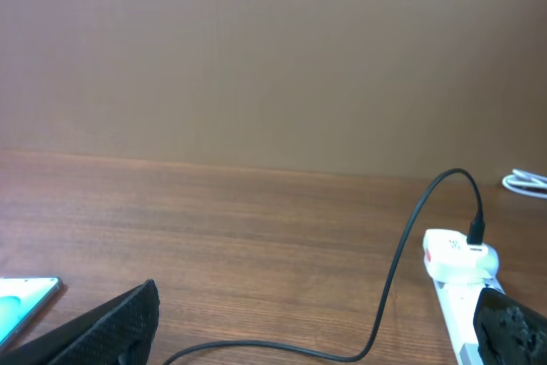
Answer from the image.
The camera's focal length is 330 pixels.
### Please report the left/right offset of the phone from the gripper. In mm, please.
Something like 290 mm left.

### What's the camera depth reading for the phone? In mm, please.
It's about 321 mm away.

